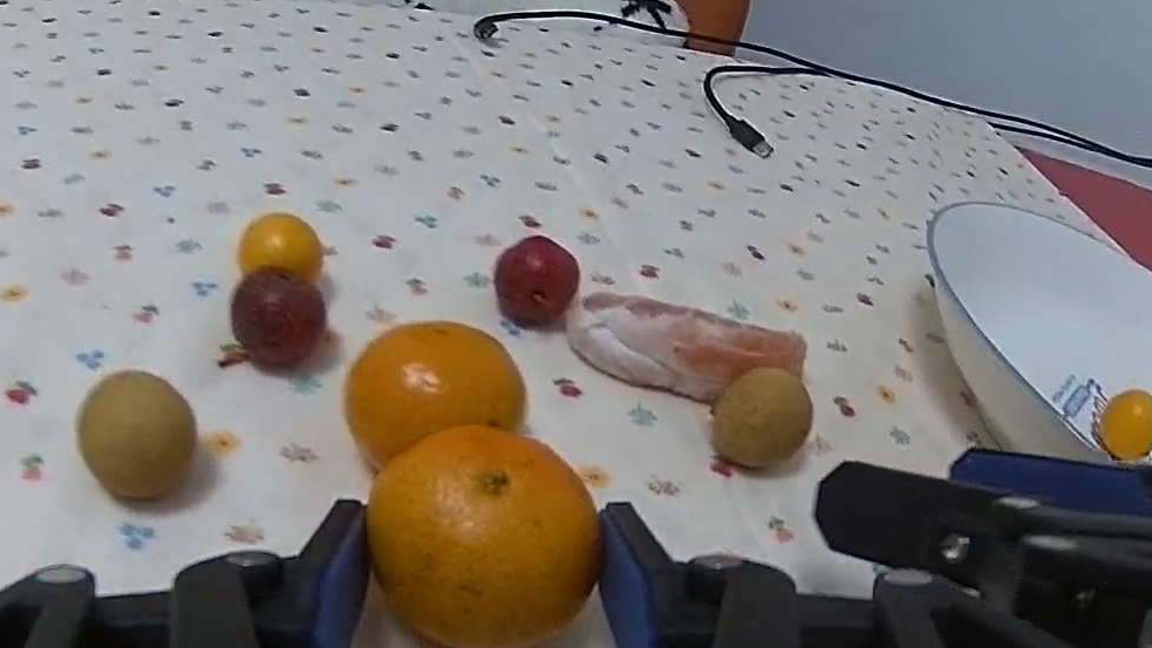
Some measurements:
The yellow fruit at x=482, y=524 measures 38 mm across.
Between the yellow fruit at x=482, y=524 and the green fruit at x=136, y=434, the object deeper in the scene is the green fruit.
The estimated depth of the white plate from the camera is 317 mm.
